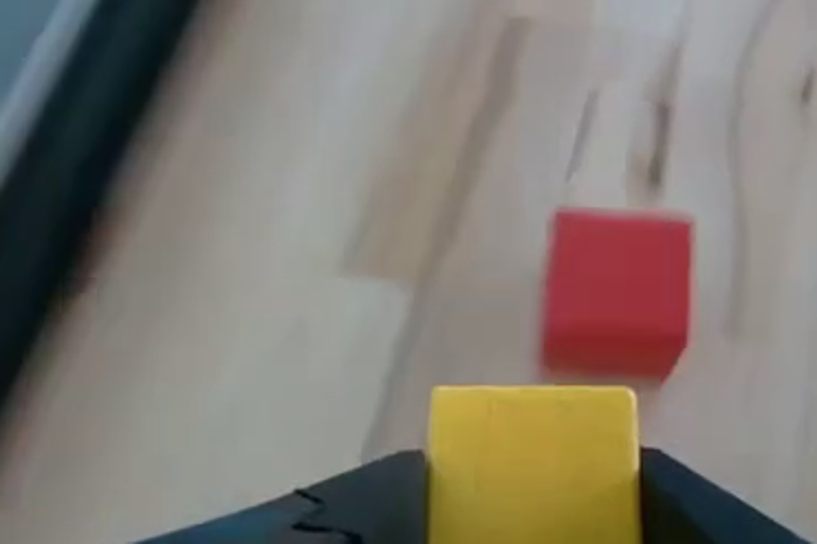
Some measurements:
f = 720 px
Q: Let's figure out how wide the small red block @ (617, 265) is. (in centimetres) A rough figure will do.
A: 3cm
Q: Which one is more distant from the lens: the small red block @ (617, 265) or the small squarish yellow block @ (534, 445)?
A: the small red block
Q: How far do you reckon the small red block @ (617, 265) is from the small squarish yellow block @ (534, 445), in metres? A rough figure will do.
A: 0.07m
